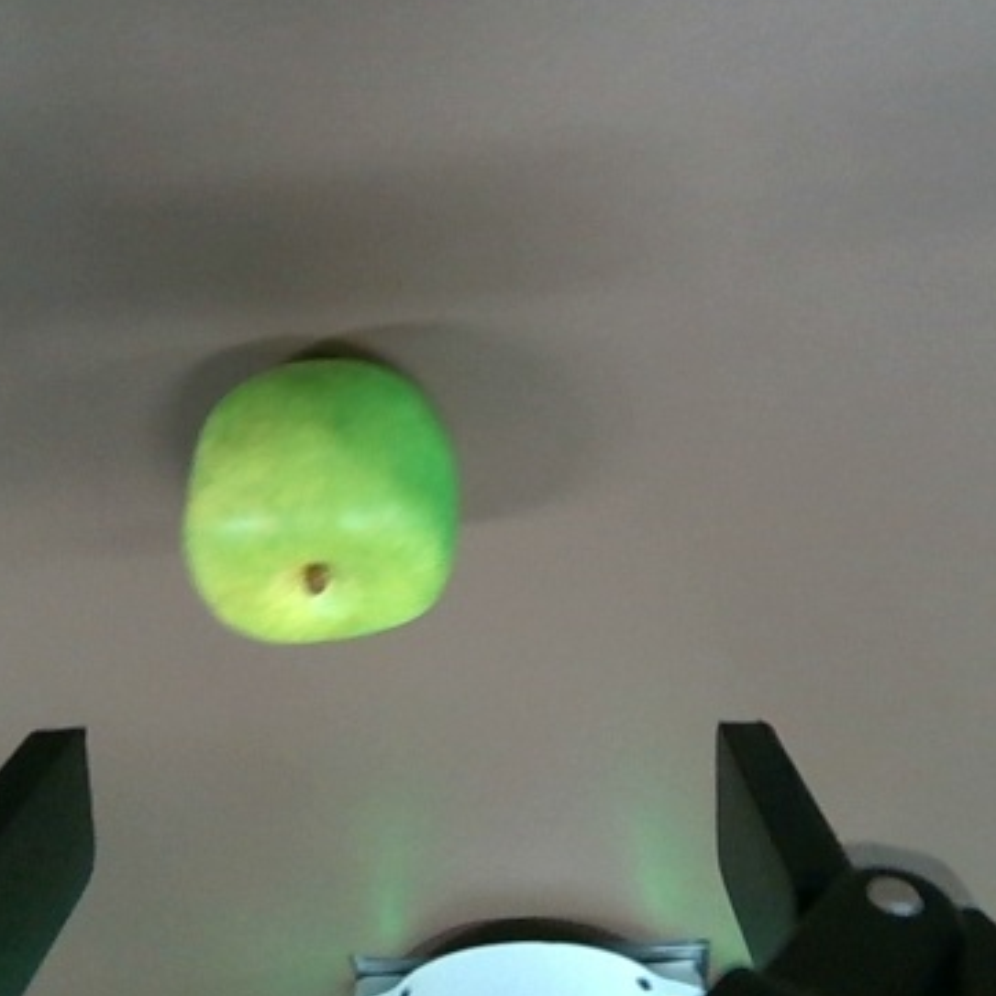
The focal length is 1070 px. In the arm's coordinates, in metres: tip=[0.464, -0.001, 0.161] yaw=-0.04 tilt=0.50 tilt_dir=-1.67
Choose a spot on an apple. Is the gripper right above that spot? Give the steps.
Apple: pixel (323, 463)
Going straight down, the gripper lands at: (443, 232)
Error right in the picture ≈ -0.030 m
Error up in the picture ≈ -0.038 m
Picture right, in the arm's axes = (cos(yaw), sin(yaw)) = (cos(-0.04), sin(-0.04)) = (0.999, -0.040)
Picture up, in the arm's axes = (-sin(yaw), cos(yaw)) = (0.040, 0.999)
Move = error right * picture right + error up * picture up = -0.030 * (0.999, -0.040) + (-0.038) * (0.040, 0.999) = (-0.031, -0.037) m
New position = tip + move = (0.464, -0.001) + (-0.031, -0.037) = (0.433, -0.038) m
Distance to move = sqrt((-0.031)^2 + (-0.037)^2) = 0.048 m
Lined up (within 0.02 m)? 0.048 >= 0.02, so no
